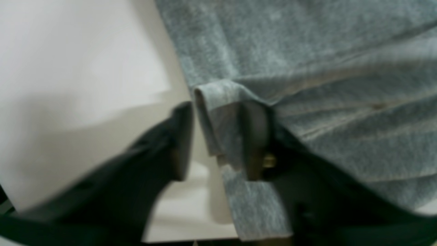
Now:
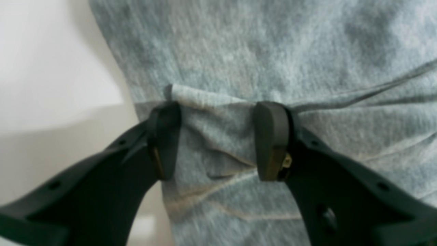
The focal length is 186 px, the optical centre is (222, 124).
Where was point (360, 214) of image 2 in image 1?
on the gripper
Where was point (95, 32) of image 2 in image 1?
[150, 12]
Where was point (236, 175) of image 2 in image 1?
hidden
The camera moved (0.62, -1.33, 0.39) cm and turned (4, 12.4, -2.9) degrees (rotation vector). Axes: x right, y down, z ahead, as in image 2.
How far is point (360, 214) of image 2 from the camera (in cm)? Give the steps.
In image 1: it moves with the camera, so can't triangulate
Depth ≈ 5.5 cm
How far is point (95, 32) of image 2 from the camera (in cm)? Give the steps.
In image 1: (150, 12)
Lens distortion: small
Without the rotation = (150, 12) rotated by (-4, -12.4, 2.9) degrees = (109, 13)
Shift in y = 13 - 32 = -19 px
Pixels from centre = 13 - 124 = -111 px
Depth = (focal length * move down - pixels from centre * move ahead) / shift = (186 * (-1.33) - (-111) * 0.39) / (-19) = (-247.38 - (-43.29)) / (-19) = -204.09 / (-19) = 10.7 cm
